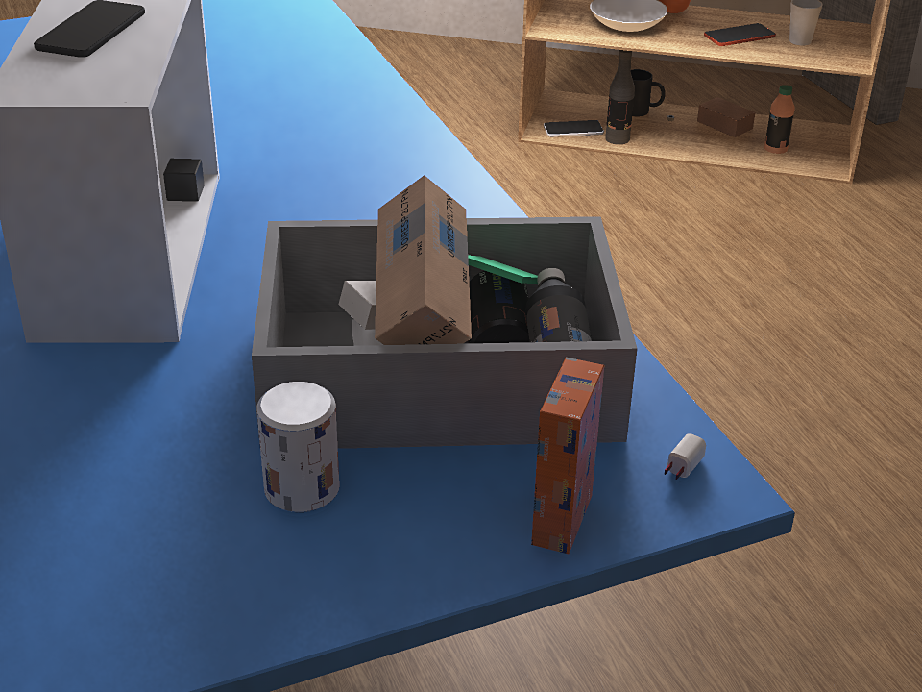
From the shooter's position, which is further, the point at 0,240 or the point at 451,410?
the point at 0,240

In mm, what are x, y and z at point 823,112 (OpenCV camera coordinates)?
(932, -599, 3441)

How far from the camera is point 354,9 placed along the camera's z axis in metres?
3.831

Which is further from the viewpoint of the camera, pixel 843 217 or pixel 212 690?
pixel 843 217

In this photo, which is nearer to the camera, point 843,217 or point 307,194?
point 307,194

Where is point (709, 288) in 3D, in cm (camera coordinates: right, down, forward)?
(51.1, -11.8, 275.7)

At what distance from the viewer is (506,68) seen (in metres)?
3.633

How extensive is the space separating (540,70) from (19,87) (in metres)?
2.164

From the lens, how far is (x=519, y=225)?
4.999ft

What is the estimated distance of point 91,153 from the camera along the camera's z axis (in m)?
1.388

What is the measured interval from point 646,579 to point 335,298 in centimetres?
79.1

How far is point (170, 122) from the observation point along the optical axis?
1.788 meters

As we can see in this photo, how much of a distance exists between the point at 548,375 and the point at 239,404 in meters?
0.342

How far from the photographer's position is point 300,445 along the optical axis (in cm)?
124.8

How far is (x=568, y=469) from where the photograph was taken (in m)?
1.202

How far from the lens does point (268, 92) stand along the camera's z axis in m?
2.072

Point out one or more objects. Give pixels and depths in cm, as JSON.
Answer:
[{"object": "charger", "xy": [686, 456], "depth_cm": 133.9}, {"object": "tile", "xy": [501, 269], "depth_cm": 144.0}]

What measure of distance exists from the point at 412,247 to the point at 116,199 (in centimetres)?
32.3
